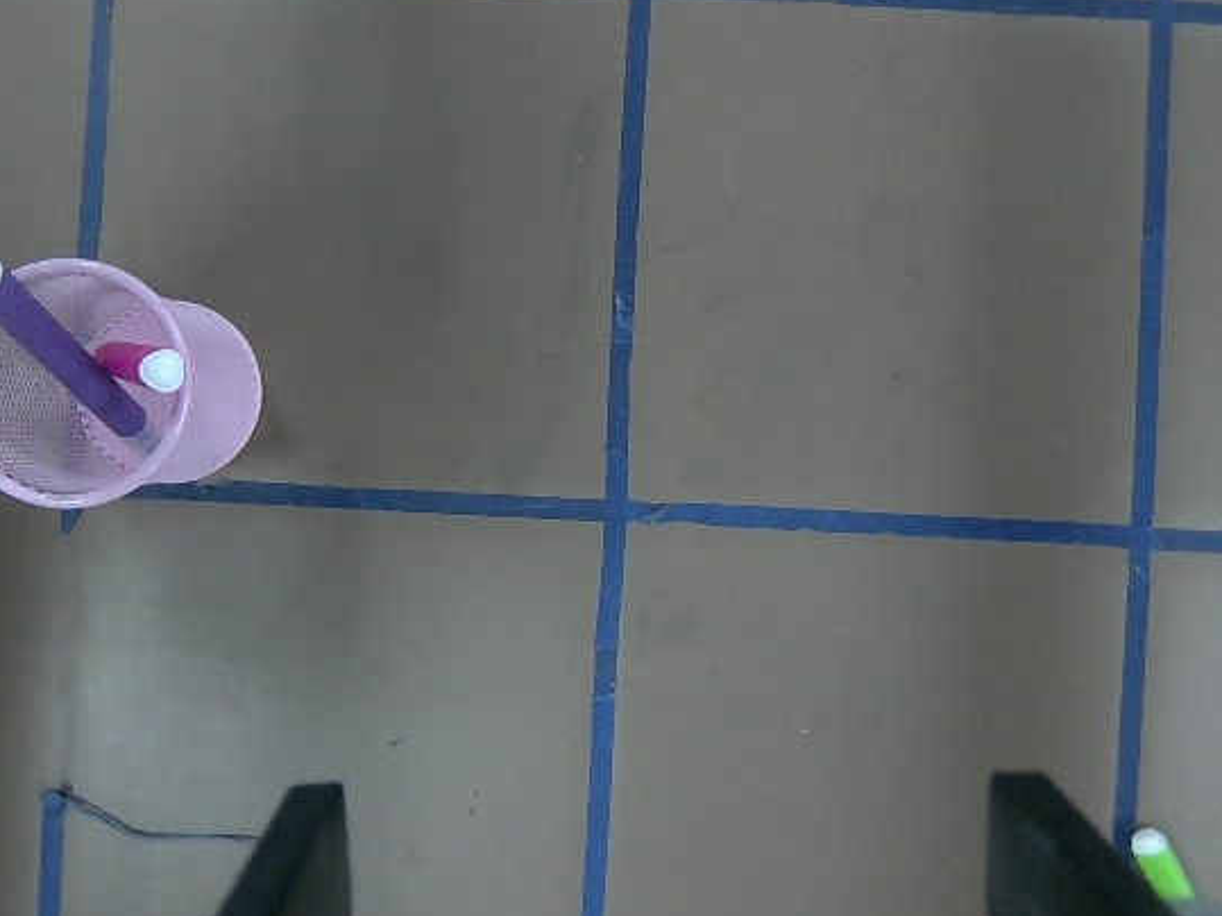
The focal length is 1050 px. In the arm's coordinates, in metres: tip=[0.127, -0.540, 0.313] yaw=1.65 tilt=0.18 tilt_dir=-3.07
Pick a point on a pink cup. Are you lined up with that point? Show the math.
Pink cup: at (26, 434)
Where the gripper would land: (614, 597)
Error right in the image ≈ -0.235 m
Error up in the image ≈ 0.077 m
Image right, in the arm's axes = (cos(yaw), sin(yaw)) = (cos(1.65), sin(1.65)) = (-0.079, 0.997)
Image up, in the arm's axes = (-sin(yaw), cos(yaw)) = (-0.997, -0.079)
Move = error right × image right + error up × image up = -0.235 × (-0.079, 0.997) + 0.077 × (-0.997, -0.079) = (-0.058, -0.240) m
Target = tip + move = (0.127, -0.540) + (-0.058, -0.240) = (0.069, -0.780) m
Distance to move = √((-0.058)² + (-0.240)²) = 0.247 m
Lined up (within 0.02 m)? 0.247 ≥ 0.02, so no
